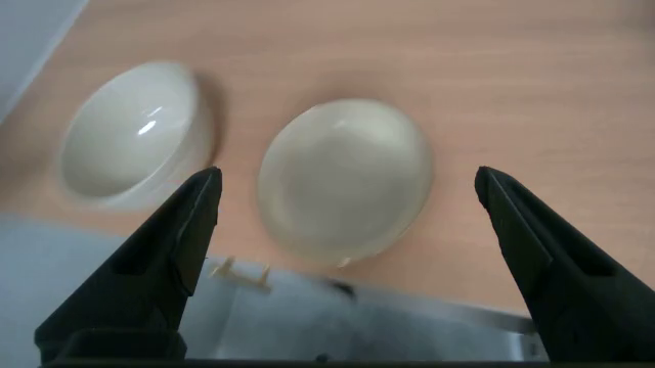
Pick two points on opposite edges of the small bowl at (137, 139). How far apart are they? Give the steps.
Physical span ≈ 14.4 cm
Edge pixels: (69, 195), (198, 90)
Apparent span = √((198 - 69)² + (195 - 90)²) = 166 px
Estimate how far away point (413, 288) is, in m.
0.240
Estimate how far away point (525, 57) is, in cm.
29.4
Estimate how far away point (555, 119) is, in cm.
26.4
